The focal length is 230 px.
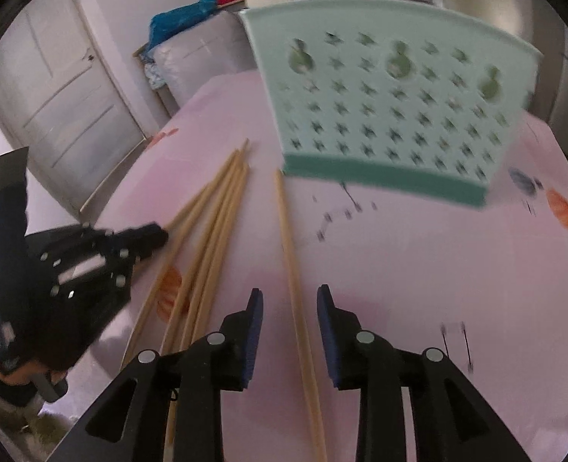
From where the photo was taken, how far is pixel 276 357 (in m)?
0.119

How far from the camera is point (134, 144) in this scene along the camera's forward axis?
1517mm

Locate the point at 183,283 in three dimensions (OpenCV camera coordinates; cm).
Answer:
(-7.1, 3.7, 15.2)

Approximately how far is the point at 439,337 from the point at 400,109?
5.31 inches

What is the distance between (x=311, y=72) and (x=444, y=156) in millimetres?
100

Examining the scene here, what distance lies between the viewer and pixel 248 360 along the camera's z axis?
0.243ft

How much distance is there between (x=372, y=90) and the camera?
4.32 inches

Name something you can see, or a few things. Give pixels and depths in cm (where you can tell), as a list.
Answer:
- white door (62,99)
- single chopstick (285,229): 16.3 cm

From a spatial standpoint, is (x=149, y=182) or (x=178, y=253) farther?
(x=149, y=182)

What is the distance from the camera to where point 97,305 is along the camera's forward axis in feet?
0.325

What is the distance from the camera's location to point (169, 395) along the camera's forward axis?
6.0 cm

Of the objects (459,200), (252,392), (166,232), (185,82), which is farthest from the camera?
(185,82)

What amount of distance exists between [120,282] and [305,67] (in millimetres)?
171

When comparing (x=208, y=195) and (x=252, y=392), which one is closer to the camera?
(x=252, y=392)

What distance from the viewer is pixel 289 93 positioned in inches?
5.13

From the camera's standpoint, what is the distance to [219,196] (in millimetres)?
195

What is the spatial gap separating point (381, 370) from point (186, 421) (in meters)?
0.059

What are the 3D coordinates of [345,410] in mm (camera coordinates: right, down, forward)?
(32, 94, 94)
